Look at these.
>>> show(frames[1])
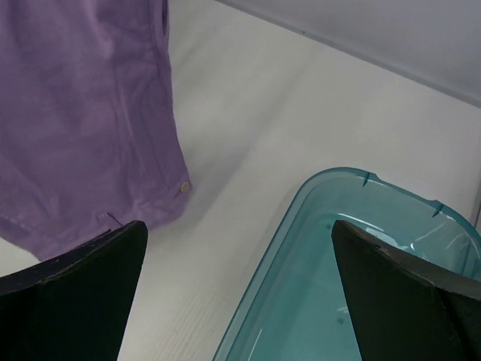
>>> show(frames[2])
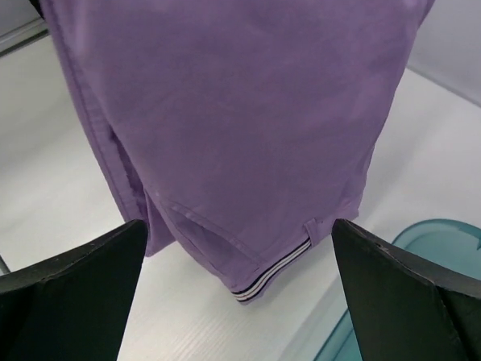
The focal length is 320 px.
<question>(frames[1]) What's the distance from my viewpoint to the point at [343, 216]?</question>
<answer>About 486 millimetres</answer>
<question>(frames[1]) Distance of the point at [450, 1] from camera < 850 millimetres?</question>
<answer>Yes</answer>
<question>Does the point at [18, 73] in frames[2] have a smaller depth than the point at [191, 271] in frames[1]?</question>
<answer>No</answer>
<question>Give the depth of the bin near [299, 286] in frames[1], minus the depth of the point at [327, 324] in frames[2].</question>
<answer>78 millimetres</answer>
